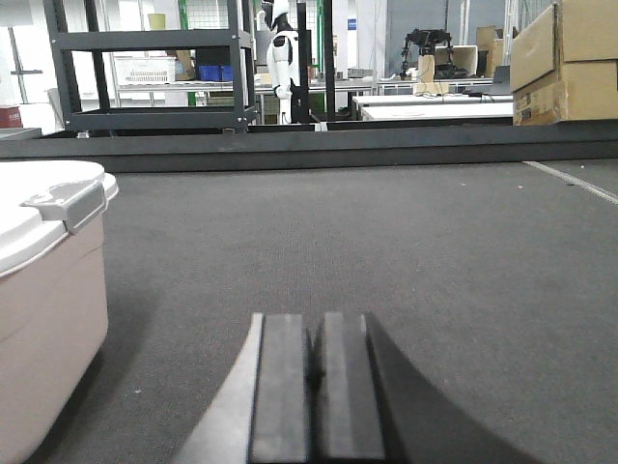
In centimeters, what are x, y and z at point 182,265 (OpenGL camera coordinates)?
(-15.1, -5.9, -57.6)

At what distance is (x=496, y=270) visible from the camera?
0.528m

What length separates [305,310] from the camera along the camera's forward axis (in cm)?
45.7

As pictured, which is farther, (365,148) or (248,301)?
(365,148)

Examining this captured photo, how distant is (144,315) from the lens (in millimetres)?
462

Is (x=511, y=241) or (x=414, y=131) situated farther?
(x=414, y=131)

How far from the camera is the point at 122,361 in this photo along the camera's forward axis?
390mm

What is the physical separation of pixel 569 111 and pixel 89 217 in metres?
1.016

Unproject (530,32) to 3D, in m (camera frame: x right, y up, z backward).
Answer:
(0.524, 0.434, -1.141)

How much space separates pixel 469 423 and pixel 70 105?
1.908 m

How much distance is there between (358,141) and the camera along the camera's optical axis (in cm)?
105.0

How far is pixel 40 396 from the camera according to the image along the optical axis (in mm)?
288

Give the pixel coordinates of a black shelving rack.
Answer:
[146, 78]

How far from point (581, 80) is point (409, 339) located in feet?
2.831

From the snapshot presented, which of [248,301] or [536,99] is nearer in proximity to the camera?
[248,301]

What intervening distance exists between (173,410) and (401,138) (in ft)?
2.738

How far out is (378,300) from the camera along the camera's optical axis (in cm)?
47.2

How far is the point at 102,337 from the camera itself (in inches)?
15.19
